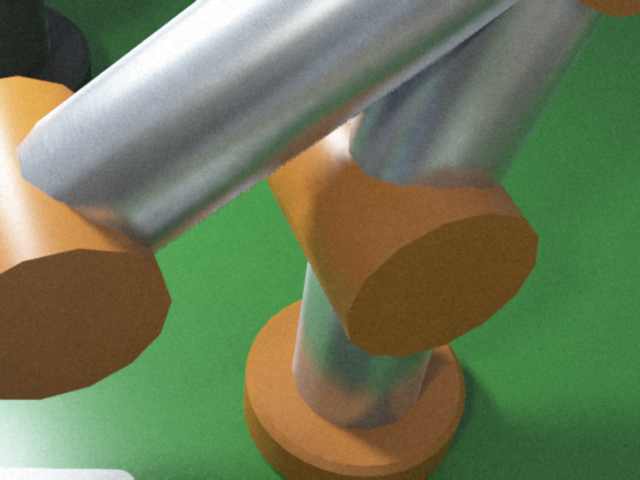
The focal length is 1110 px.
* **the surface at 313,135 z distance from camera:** 43.2 centimetres
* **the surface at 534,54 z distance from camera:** 42.4 centimetres
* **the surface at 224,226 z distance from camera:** 73.6 centimetres
